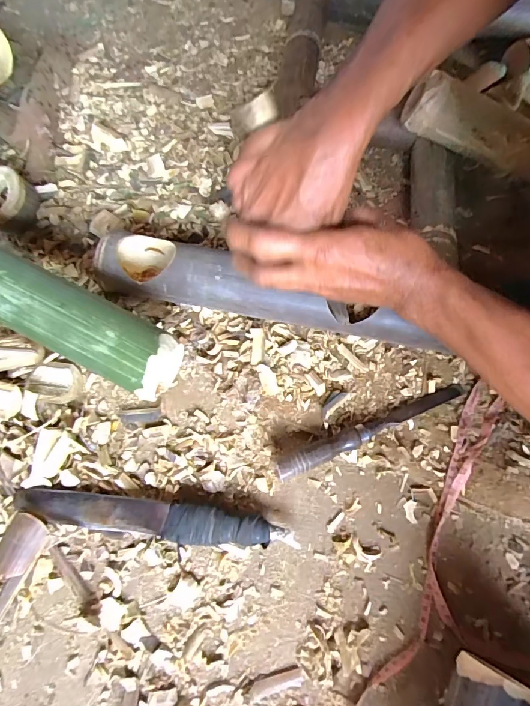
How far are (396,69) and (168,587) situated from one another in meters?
0.469

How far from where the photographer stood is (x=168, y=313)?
0.474 metres

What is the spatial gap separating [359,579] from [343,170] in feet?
1.241

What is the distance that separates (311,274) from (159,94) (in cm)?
50.0

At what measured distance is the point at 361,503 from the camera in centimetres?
41.7

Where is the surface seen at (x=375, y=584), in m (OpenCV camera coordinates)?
(0.110, 0.231, 0.390)

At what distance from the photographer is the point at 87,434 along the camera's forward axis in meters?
0.417

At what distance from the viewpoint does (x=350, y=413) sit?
1.464ft

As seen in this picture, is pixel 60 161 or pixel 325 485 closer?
pixel 325 485

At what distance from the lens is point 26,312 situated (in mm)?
341

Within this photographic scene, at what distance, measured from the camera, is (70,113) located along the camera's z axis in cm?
57.4

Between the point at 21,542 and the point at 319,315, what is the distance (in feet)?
1.244

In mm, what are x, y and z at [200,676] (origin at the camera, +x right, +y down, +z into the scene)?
(-60, 295, 352)

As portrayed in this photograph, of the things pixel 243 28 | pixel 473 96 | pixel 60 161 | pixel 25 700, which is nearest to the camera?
pixel 25 700

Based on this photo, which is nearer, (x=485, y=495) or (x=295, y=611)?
(x=295, y=611)

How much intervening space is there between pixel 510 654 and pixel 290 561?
217 millimetres

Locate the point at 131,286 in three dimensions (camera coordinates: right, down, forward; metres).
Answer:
(-0.156, -0.078, 0.442)

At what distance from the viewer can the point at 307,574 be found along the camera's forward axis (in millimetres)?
389

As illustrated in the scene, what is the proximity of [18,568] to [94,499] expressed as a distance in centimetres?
8.8

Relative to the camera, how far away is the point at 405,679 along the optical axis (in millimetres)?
360

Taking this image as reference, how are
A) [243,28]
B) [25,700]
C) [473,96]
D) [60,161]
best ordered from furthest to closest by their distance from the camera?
[243,28]
[60,161]
[473,96]
[25,700]

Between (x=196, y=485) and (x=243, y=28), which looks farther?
(x=243, y=28)

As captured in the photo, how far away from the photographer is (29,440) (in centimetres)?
39.9
